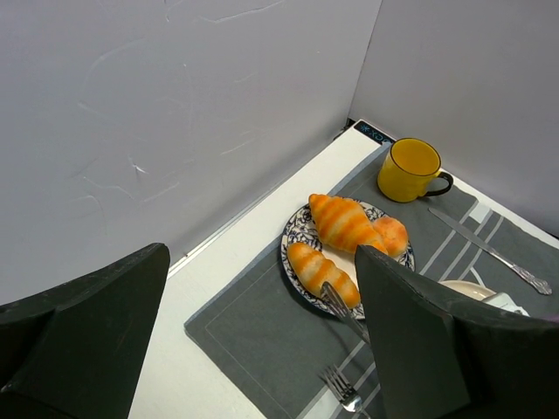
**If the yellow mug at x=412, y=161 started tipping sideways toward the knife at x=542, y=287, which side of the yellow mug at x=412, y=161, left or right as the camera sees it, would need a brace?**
right

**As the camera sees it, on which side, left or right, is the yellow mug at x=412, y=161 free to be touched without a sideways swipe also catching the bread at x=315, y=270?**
right

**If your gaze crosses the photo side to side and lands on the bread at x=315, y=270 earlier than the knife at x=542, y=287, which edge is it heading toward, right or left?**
right

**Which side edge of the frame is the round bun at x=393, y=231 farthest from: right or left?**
left

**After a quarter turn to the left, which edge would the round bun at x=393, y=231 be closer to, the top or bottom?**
top

